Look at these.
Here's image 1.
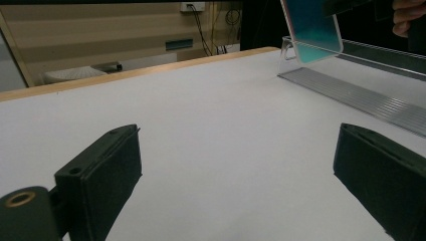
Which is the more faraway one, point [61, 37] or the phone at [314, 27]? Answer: That's point [61, 37].
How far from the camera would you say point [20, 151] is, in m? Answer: 0.225m, roughly.
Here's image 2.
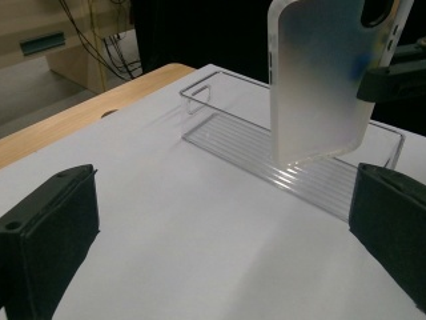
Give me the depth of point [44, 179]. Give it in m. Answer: Around 0.340m.
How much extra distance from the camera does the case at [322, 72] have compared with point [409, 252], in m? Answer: by 0.111m
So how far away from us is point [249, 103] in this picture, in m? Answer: It's 0.505m away.
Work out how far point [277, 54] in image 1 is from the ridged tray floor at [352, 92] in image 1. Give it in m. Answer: approx 0.235m
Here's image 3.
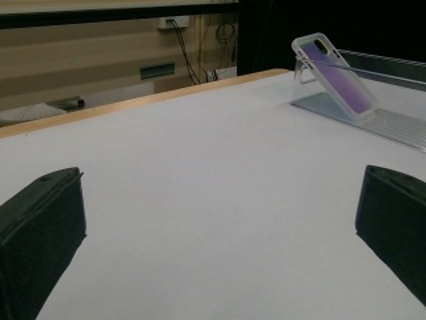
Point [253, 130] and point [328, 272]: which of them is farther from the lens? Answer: Point [253, 130] is the farther one.
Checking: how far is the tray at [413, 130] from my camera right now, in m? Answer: The tray at [413, 130] sits about 0.388m away.
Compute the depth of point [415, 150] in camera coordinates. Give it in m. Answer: I'd say 0.347m.
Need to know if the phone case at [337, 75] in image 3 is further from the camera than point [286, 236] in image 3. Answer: Yes
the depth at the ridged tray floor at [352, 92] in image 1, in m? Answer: 0.371m from the camera.
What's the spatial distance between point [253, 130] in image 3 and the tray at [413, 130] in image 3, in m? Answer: They're about 0.203m apart.
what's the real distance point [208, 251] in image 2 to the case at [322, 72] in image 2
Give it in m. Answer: Close to 0.192m.
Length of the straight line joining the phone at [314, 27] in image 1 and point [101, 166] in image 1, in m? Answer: About 0.397m, straight-line.
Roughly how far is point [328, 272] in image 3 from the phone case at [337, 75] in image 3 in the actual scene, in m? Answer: Straight line: 0.303m.
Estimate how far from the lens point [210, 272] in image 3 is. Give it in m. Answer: It's roughly 0.191m from the lens.
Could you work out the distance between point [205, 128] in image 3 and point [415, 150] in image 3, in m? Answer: Around 0.246m, point to point.
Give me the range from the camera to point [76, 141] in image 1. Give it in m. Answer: 0.241m from the camera.
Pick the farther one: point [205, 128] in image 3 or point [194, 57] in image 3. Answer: It's point [194, 57] in image 3.
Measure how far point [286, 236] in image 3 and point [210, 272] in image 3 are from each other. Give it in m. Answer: Approximately 0.067m.
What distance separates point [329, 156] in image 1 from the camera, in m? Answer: Around 0.235m.
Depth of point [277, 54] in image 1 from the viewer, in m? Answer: I'd estimate 0.559m.
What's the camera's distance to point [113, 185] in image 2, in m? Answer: That's 0.341m.
